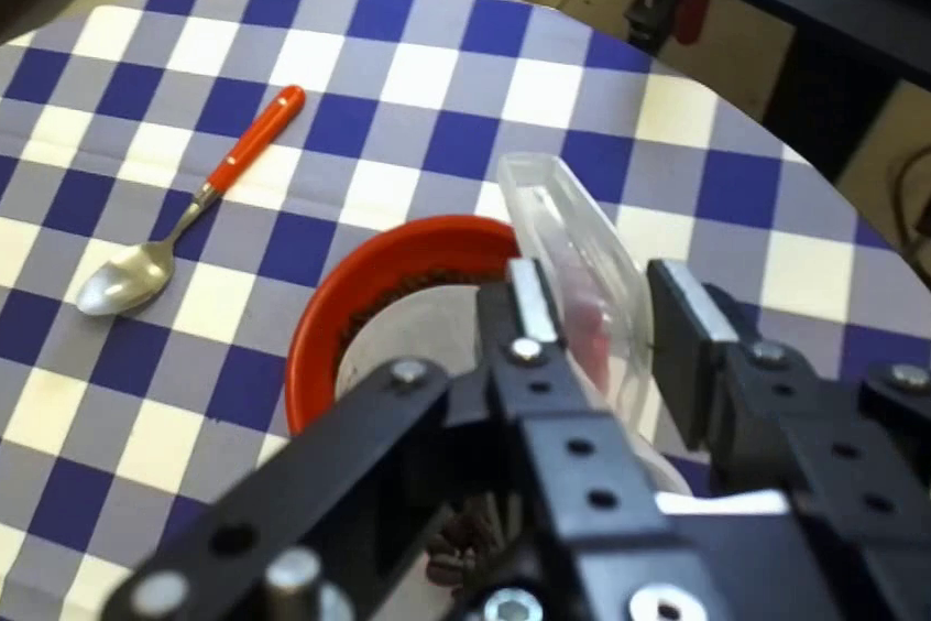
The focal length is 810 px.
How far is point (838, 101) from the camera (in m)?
0.60
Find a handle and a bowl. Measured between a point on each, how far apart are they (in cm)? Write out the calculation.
Handle: at (255, 141), depth ≈ 53.0 cm
Bowl: at (317, 358), depth ≈ 42.3 cm
Difference in the image plane ≈ 13.7 cm
Depth difference = 53.0 - 42.3 = 10.7 cm
Total distance = sqrt(difference in the image plane^2 + depth difference^2) = sqrt(13.7^2 + 10.7^2) = 17.4 cm
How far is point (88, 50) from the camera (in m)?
0.60
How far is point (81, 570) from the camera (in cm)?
45.5
